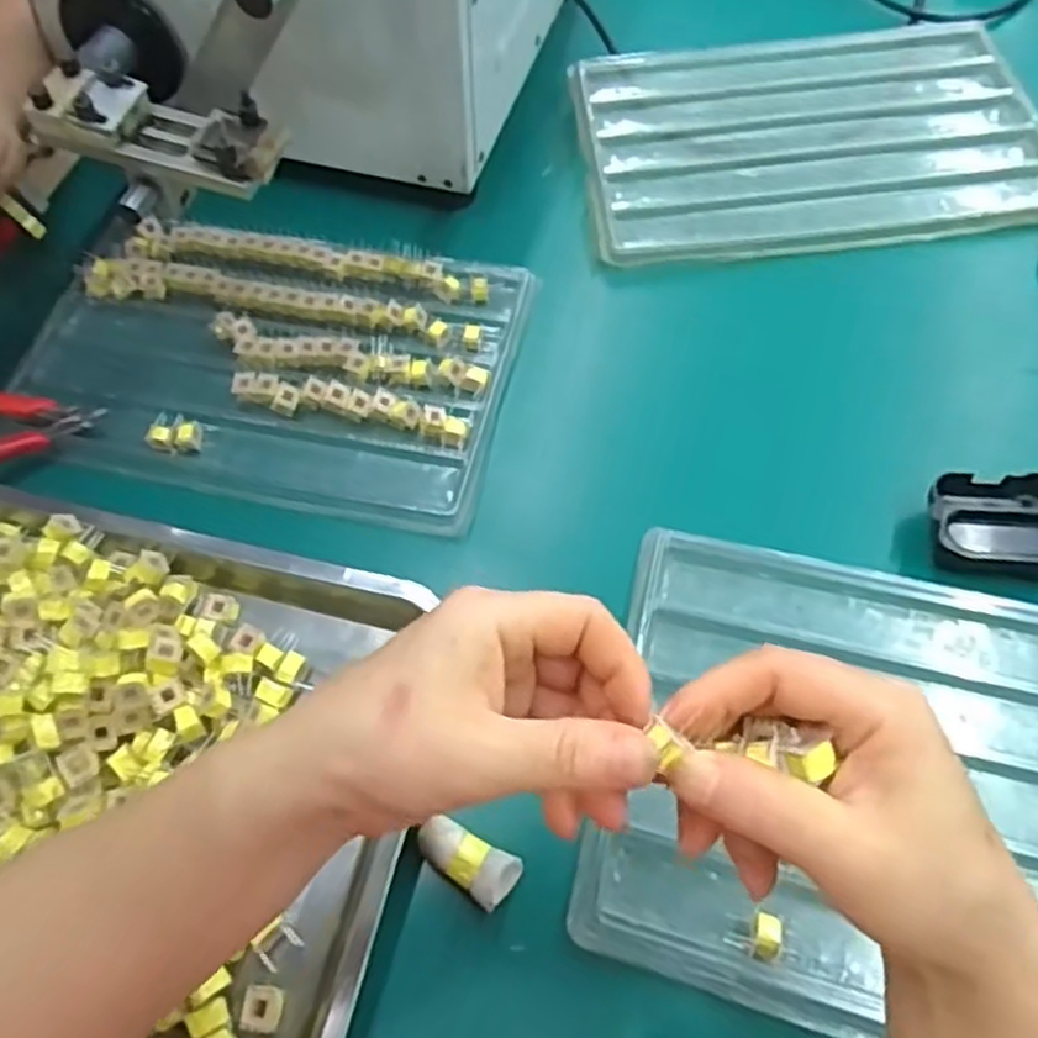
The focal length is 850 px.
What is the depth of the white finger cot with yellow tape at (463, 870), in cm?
38.7
